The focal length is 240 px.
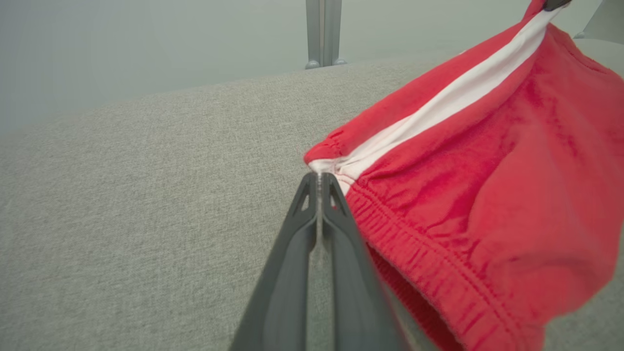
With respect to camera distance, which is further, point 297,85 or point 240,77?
point 240,77

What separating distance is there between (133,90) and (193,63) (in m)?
0.154

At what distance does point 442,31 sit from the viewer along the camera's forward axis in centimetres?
63.0

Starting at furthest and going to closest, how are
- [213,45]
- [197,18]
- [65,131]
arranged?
[213,45] > [197,18] > [65,131]

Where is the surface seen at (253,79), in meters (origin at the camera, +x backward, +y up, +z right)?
(-0.285, 0.107, -0.069)

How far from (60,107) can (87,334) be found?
2.116 feet

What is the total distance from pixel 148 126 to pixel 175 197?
10.3 centimetres

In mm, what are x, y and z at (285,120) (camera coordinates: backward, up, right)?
(-215, 43, -23)

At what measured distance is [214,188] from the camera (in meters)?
0.164

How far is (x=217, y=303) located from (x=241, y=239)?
34mm

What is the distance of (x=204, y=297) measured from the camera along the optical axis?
0.390 ft

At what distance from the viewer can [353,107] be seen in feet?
0.741

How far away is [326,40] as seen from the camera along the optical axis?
57.6cm

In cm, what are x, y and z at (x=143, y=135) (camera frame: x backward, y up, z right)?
(-21.1, 2.9, -15.1)

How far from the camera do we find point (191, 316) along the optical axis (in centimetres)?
11.3

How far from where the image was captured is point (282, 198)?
0.514 ft

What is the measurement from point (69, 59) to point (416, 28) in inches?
31.02

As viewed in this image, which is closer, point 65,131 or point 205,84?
point 65,131

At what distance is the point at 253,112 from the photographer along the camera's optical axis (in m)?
0.227

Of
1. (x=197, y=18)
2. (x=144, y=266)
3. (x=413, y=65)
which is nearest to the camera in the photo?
(x=144, y=266)

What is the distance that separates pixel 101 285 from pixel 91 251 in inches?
1.01

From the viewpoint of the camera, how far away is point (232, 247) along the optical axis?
136 mm

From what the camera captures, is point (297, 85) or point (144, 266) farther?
point (297, 85)
